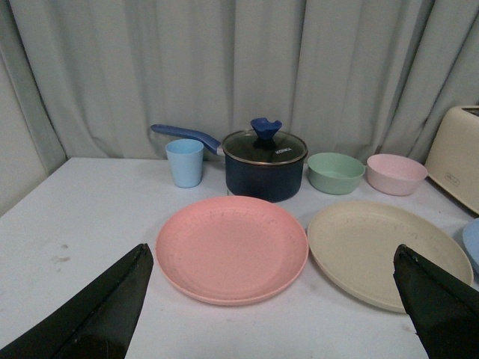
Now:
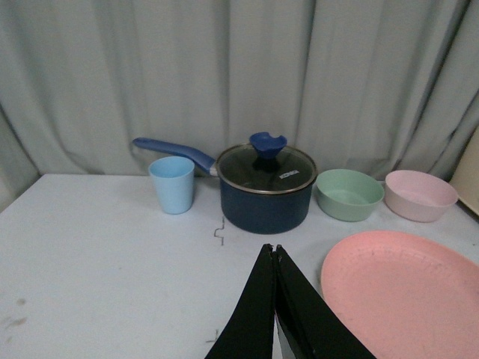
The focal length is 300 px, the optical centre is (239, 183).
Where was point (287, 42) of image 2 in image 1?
[282, 42]
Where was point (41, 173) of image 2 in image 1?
[68, 157]
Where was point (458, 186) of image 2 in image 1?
[429, 166]
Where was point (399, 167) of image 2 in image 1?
[380, 152]
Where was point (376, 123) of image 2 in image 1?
[358, 113]
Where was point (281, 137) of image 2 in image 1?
[276, 121]
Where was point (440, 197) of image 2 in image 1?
[414, 176]
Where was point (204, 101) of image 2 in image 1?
[212, 92]
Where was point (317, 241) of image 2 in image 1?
[307, 208]
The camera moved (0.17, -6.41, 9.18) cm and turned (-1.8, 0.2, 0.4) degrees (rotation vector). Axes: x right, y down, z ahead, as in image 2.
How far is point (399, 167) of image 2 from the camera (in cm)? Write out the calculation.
Match in image 1: (380, 152)
Lens distortion: small
With the camera's turn undone = (380, 152) rotated by (1.8, -0.2, -0.4) degrees = (379, 142)
Shift in y = 142 − 167 = -25 px
Pixels from centre = 142 − 183 = -41 px
Depth = (focal length × move down − pixels from centre × move ahead) ÷ shift = (300 × (-6.41) − (-41) × 9.18) ÷ (-25) = (-1923 − (-376.38)) ÷ (-25) = -1546.62 ÷ (-25) = 61.9 cm
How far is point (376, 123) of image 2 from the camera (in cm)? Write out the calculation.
Match in image 1: (358, 113)
Lens distortion: small
With the camera's turn undone = (358, 113) rotated by (1.8, -0.2, -0.4) degrees = (357, 102)
Shift in y = 102 − 123 = -21 px
Pixels from centre = 102 − 183 = -81 px
Depth = (focal length × move down − pixels from centre × move ahead) ÷ shift = (300 × (-6.41) − (-81) × 9.18) ÷ (-21) = (-1923 − (-743.58)) ÷ (-21) = -1179.42 ÷ (-21) = 56.2 cm
